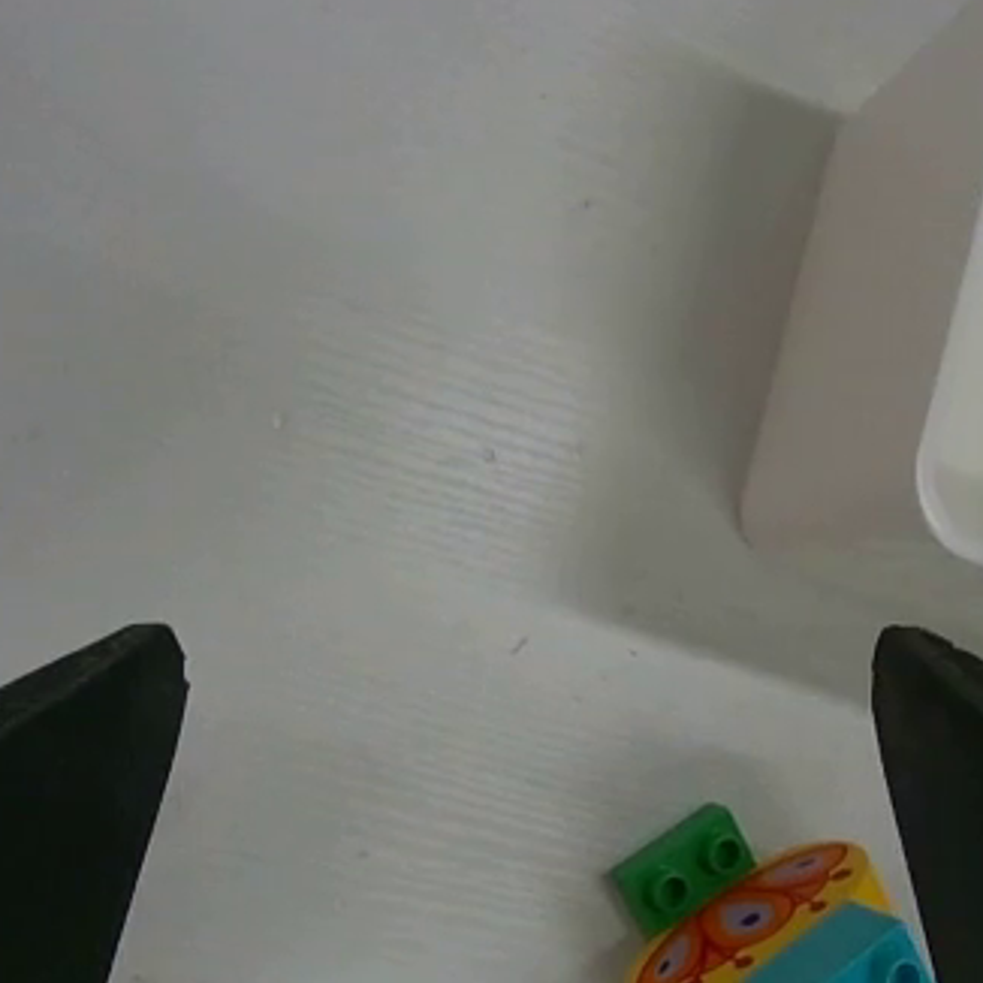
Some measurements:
1. Sorting detections by x descending, would the green lego near (685,866) come after or before an object sitting exactly at the image centre?
(A) before (B) after
(A) before
2. Would panning the wrist camera slightly left bring the green lego near (685,866) nearer the image centre?
(A) yes (B) no
(B) no
